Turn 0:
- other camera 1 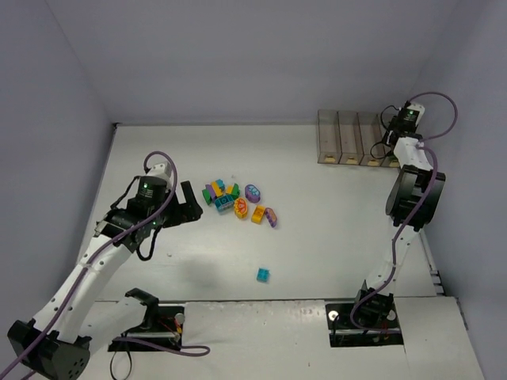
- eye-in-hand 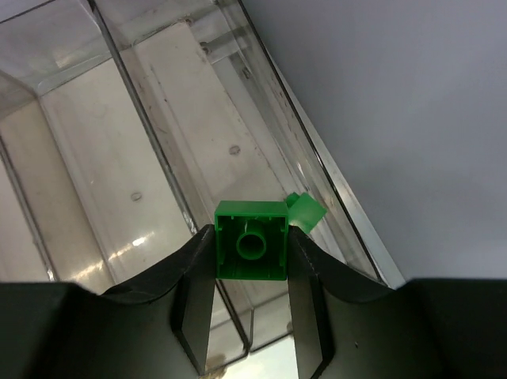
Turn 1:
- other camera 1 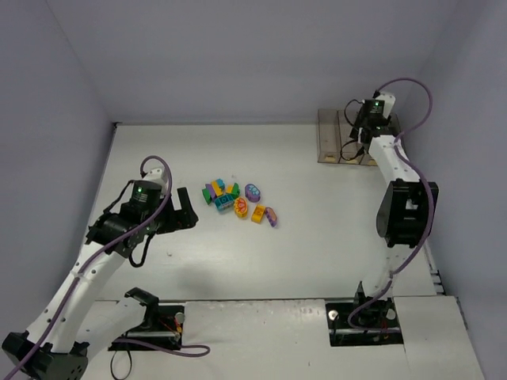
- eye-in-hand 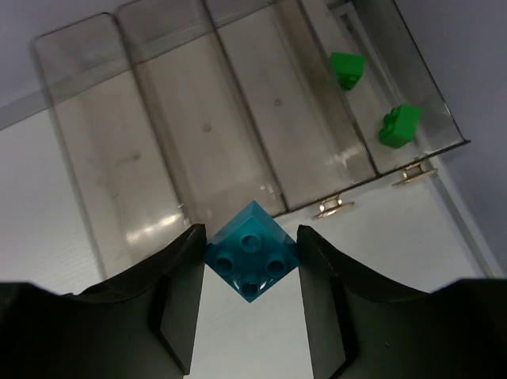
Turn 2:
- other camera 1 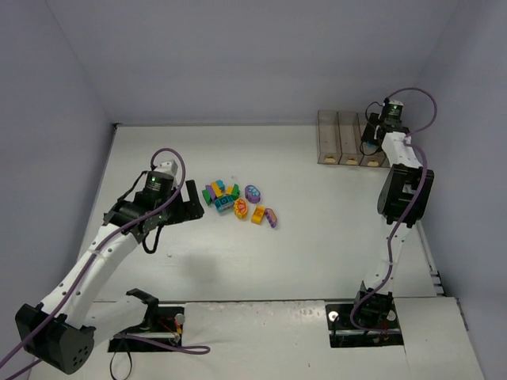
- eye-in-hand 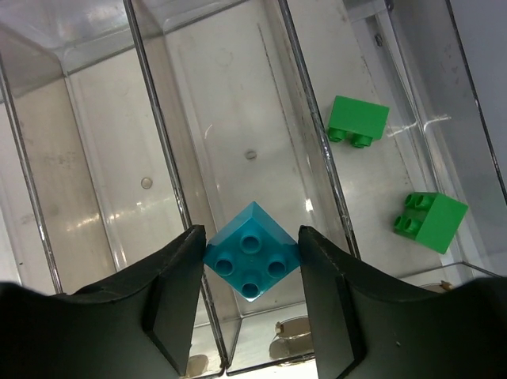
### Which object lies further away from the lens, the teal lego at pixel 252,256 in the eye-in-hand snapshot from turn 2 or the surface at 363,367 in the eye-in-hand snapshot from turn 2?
The teal lego at pixel 252,256 in the eye-in-hand snapshot from turn 2 is further.

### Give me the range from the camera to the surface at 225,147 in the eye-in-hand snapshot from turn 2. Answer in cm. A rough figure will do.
The depth is 22 centimeters.

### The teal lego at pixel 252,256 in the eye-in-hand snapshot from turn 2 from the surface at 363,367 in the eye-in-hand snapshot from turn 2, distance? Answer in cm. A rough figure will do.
Best guess: 7 centimeters.

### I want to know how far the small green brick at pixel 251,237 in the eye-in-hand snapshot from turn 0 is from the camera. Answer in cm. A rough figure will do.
Somewhere near 14 centimeters.

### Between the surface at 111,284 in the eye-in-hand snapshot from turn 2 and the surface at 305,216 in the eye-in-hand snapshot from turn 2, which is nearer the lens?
It looks like the surface at 111,284 in the eye-in-hand snapshot from turn 2 is nearer.

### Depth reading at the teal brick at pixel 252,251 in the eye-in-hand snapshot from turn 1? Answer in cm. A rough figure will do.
I'd estimate 13 centimeters.

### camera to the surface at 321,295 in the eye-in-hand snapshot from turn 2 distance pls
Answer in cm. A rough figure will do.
That's 10 centimeters.

